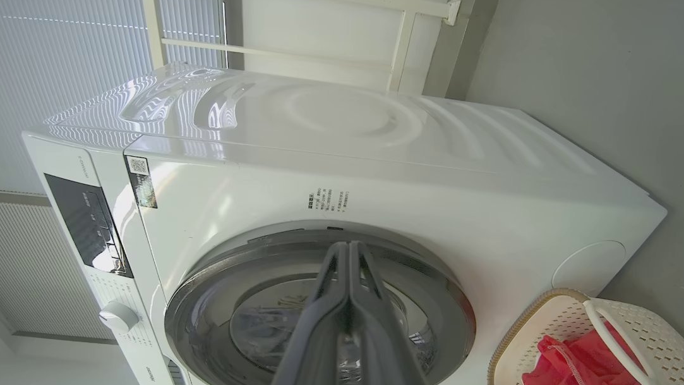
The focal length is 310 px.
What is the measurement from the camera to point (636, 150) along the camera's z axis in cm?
50.2

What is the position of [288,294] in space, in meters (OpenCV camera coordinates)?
(-0.081, 0.153, 0.452)

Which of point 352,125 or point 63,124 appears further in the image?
point 352,125

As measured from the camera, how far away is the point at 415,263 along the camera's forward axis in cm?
37.7

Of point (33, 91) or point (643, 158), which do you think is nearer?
point (643, 158)

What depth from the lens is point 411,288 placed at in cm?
40.5

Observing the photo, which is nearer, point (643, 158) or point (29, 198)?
point (643, 158)

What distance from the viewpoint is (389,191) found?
0.38m

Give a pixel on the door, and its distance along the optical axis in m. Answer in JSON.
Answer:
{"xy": [201, 302], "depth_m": 0.417}

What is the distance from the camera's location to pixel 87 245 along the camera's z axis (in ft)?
1.36

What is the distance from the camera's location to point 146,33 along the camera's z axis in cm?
108.4

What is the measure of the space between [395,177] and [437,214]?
2.95 inches

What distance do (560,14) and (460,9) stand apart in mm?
425

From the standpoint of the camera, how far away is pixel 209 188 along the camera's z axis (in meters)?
0.38

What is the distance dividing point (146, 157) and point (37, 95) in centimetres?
126.6

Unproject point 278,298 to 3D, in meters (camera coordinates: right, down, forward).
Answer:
(-0.099, 0.162, 0.458)

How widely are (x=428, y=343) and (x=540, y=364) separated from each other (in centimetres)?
19.7

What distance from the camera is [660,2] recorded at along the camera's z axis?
496 mm
